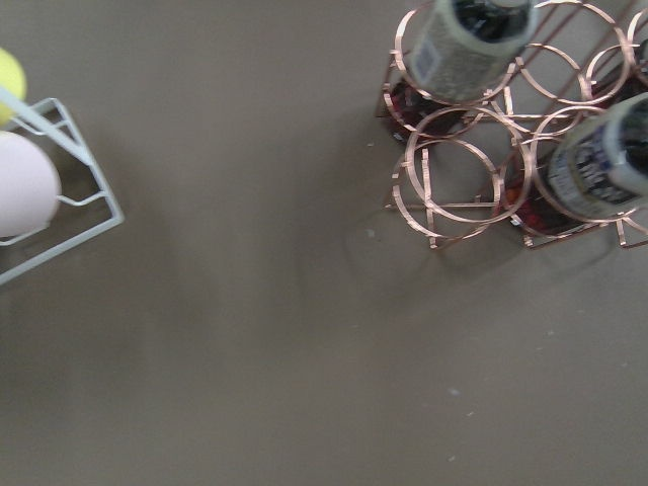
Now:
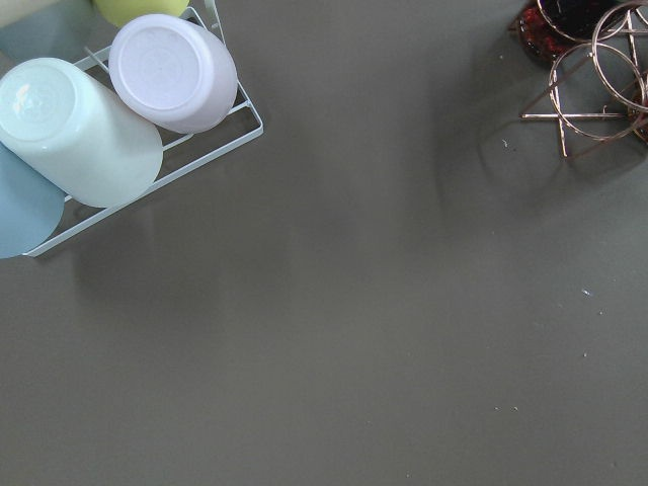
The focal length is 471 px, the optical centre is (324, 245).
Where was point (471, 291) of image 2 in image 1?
[326, 389]
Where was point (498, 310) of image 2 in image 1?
[355, 410]
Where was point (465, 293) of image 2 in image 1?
[320, 391]
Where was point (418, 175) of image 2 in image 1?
[278, 266]
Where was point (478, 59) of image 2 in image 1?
[347, 146]
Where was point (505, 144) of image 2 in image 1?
[370, 234]
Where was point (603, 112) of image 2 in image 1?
[477, 202]
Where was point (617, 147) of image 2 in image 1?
[491, 236]
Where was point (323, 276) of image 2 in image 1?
[171, 373]
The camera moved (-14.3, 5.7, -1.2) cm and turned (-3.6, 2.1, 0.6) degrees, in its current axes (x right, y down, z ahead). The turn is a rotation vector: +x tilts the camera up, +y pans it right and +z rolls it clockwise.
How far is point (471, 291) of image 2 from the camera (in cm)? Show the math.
In image 1: (326, 389)
Lens distortion: small
Without the rotation = (326, 389) rotated by (3.6, -2.1, -0.6) degrees = (310, 357)
Shift in x = 310 - 471 = -161 px
Pixels from centre = 310 - 324 = -14 px
Depth = (focal length * move right - pixels from centre * move ahead) / shift = (471 * (-14.3) - (-14) * (-1.2)) / (-161) = (-6735.3 - 16.8) / (-161) = -6752.1 / (-161) = 41.9 cm
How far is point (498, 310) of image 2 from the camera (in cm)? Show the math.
In image 1: (355, 410)
Lens distortion: small
Without the rotation = (355, 410) rotated by (3.6, -2.1, -0.6) degrees = (339, 377)
Shift in x = 339 - 498 = -159 px
Pixels from centre = 339 - 324 = 15 px
Depth = (focal length * move right - pixels from centre * move ahead) / shift = (471 * (-14.3) - 15 * (-1.2)) / (-159) = (-6735.3 - (-18)) / (-159) = -6717.3 / (-159) = 42.2 cm
